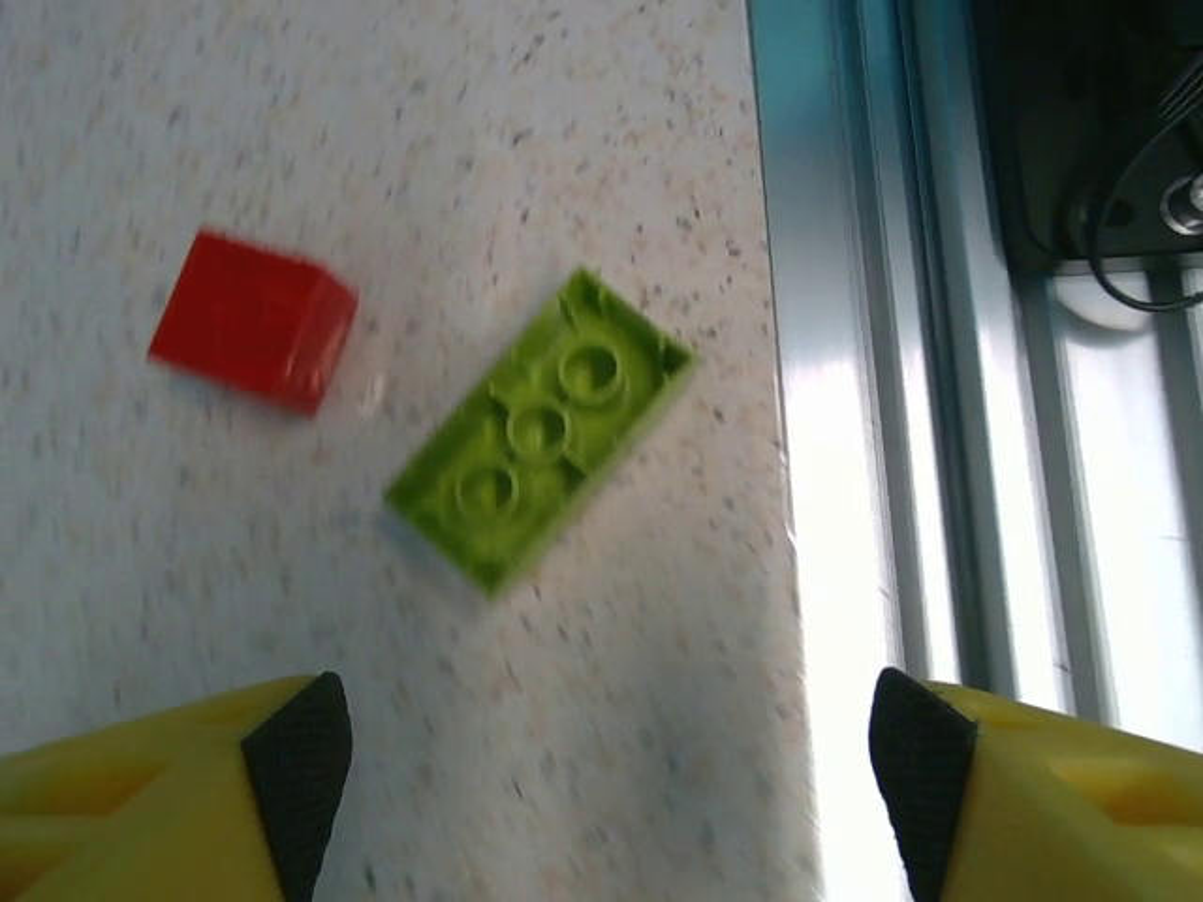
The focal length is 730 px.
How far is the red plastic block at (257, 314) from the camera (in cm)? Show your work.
True span ≈ 3.1 cm
Opposite edges: (230, 387), (281, 254)
Apparent span = √((281 − 230)² + (387 − 254)²) = 142 px
Distance from the camera = focal length × true span / apparent span = 730 × 3.1 / 142 = 15.9 cm
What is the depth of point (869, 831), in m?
0.153
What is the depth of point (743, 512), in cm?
16.4
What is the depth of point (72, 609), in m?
0.174
